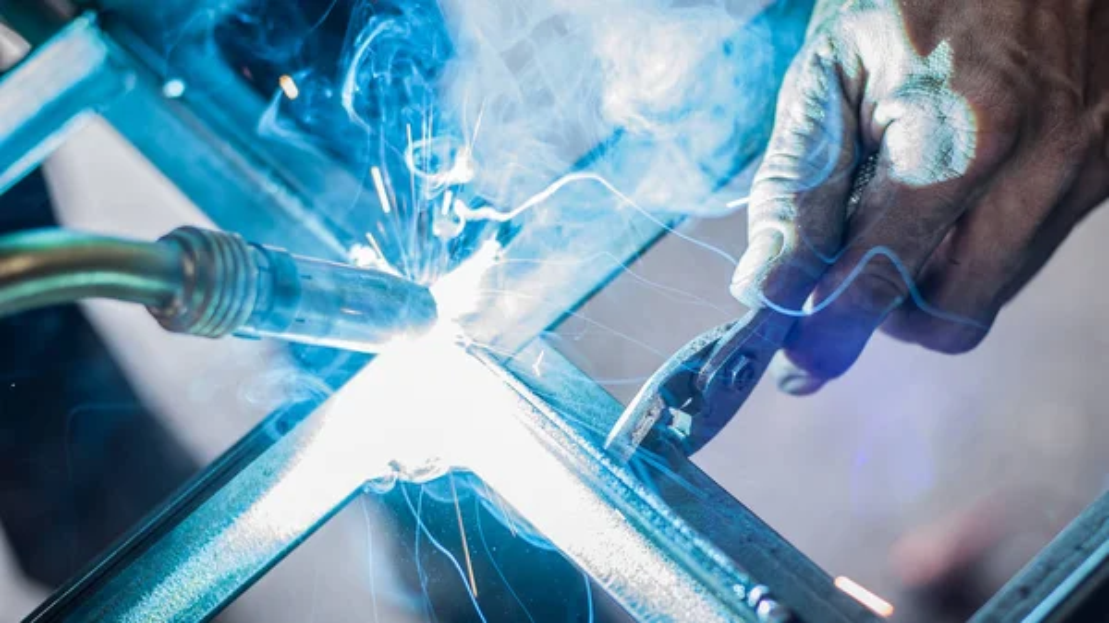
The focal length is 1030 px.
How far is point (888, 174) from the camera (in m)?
0.460
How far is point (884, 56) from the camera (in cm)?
46.3
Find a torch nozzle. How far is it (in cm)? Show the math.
Position in the image: (291, 294)
Endpoints: (187, 280), (435, 320)
Size in the image = sqrt((435 - 187)^2 + (320 - 280)^2) = 251 px
Physical size: about 7.8 cm
Distance = focal length * physical size / size in the image = 1030 * 7.8 / 251 = 32.0 cm
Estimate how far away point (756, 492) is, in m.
0.431
